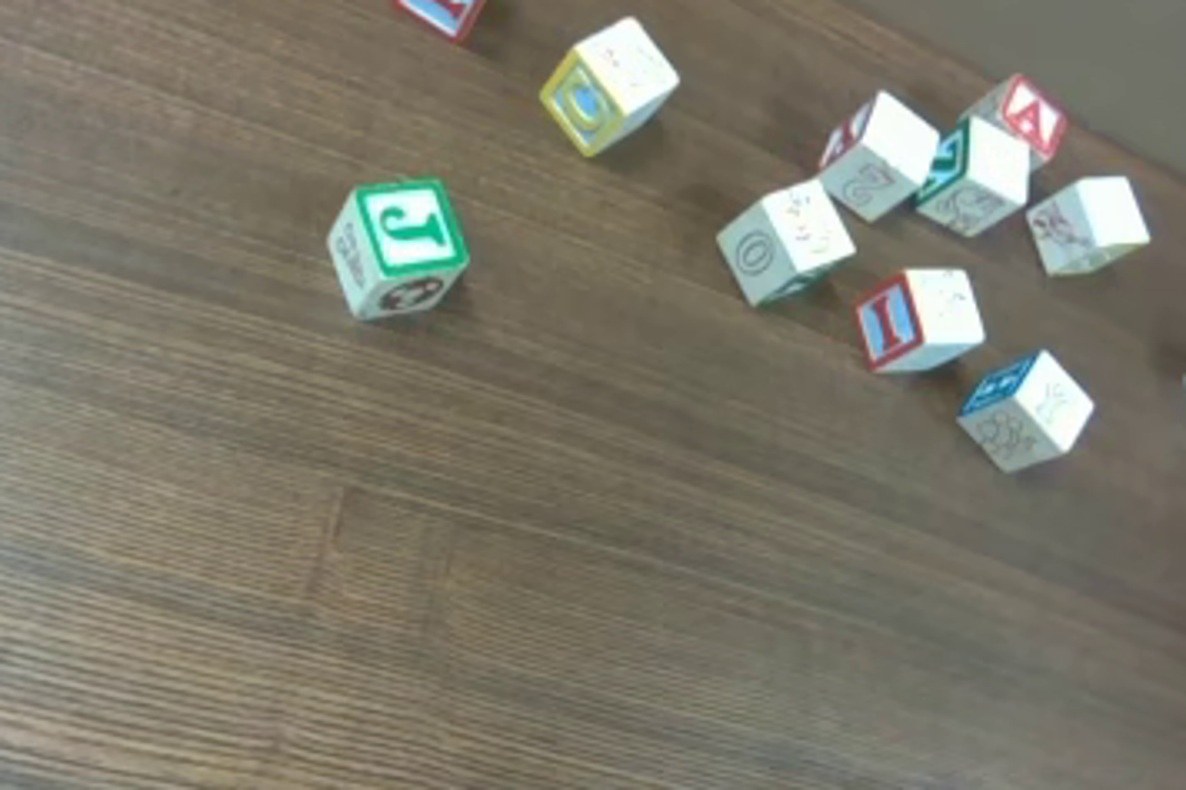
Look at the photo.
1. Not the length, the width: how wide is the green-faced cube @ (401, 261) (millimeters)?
40
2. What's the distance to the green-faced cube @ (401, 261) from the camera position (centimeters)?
31.7
